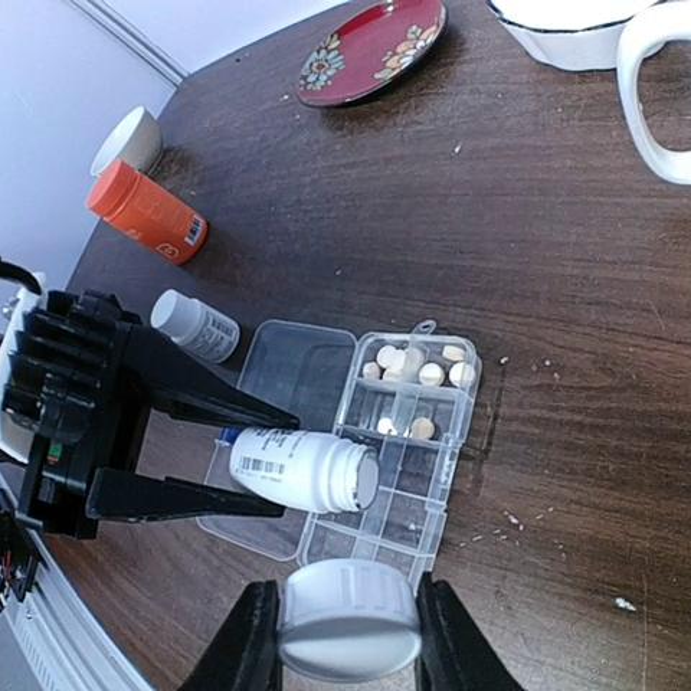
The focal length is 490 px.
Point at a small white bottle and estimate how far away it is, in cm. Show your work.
Location: (197, 327)
Endpoints: (155, 305), (234, 348)
Apparent span = sqrt((234 - 155)**2 + (348 - 305)**2) = 90 px
True span ~ 6.3 cm
Depth = focal length * true span / apparent span = 490 * 6.3 / 90 = 34.3 cm
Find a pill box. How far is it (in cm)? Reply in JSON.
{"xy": [303, 367], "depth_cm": 29.1}
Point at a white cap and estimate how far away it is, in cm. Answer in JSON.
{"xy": [349, 615], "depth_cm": 7.5}
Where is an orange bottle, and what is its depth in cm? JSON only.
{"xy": [127, 197], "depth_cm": 37.0}
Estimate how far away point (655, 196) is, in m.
0.205
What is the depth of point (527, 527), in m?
0.187
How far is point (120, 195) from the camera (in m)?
0.364
